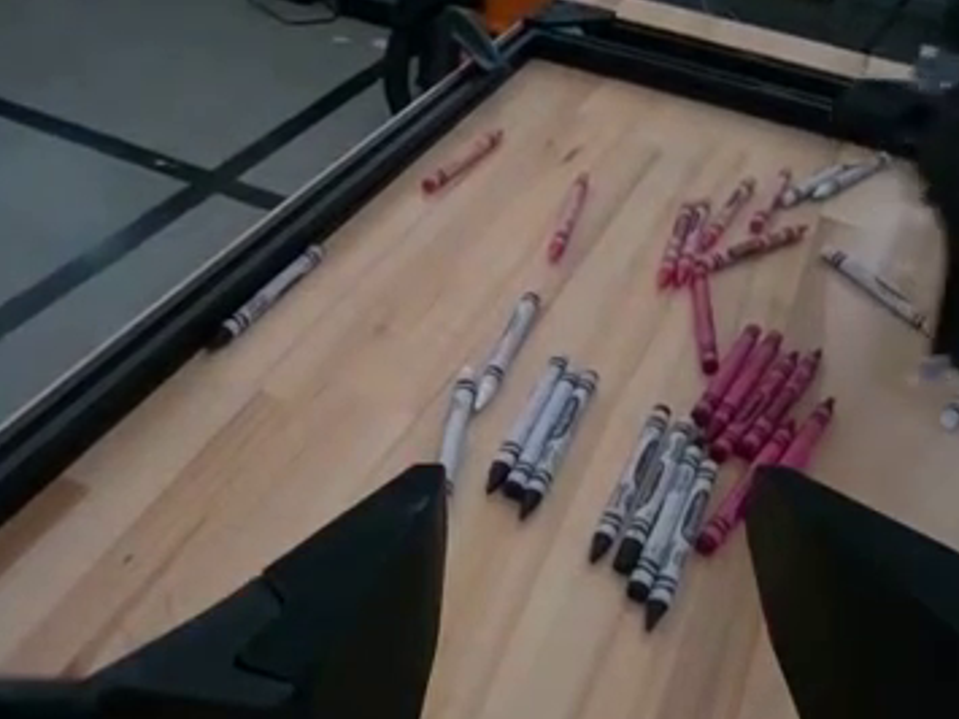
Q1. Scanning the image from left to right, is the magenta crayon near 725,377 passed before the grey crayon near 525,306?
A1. no

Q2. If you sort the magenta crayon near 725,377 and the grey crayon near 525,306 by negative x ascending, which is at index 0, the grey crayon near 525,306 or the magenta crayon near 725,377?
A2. the magenta crayon

